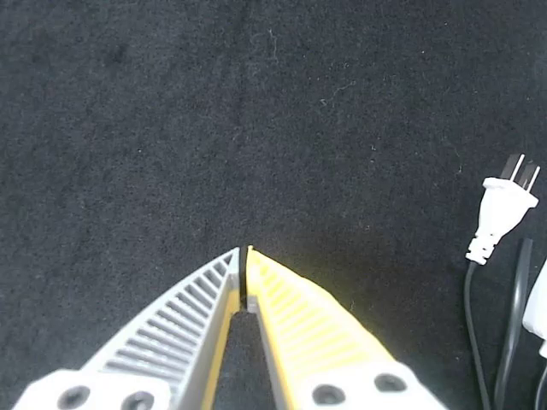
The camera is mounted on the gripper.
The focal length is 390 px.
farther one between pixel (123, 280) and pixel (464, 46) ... Pixel (464, 46).
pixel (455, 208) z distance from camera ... 18.3 cm.
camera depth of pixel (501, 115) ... 19.2 cm.
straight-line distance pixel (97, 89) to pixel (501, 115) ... 19.6 cm.
